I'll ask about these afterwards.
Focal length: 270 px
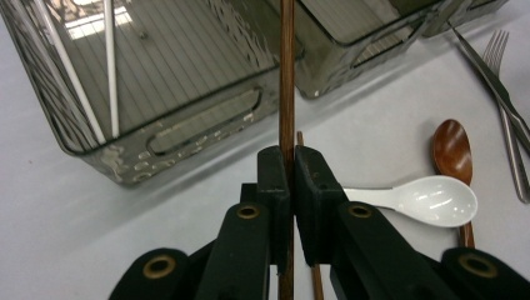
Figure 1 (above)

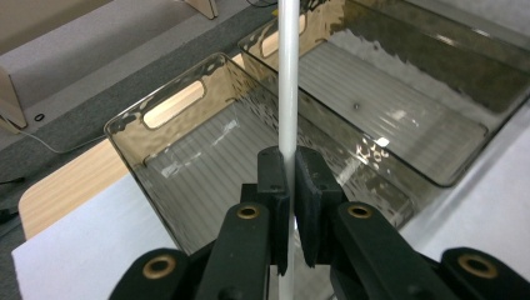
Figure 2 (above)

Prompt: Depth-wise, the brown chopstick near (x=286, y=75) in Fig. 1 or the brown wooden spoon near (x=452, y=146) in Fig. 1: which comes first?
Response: brown chopstick

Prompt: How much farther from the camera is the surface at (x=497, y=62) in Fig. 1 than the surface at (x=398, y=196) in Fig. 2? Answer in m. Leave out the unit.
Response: 0.112

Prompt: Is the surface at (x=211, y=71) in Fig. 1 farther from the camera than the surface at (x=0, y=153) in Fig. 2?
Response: nope

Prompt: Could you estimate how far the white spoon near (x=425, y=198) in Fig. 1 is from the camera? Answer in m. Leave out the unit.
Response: 0.232

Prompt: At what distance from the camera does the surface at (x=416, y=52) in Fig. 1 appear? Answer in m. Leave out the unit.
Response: 0.307

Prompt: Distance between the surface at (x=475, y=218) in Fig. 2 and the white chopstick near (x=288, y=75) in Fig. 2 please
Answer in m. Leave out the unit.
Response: 0.274

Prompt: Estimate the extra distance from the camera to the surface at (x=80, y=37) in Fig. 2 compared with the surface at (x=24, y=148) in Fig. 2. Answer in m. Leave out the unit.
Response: 0.484

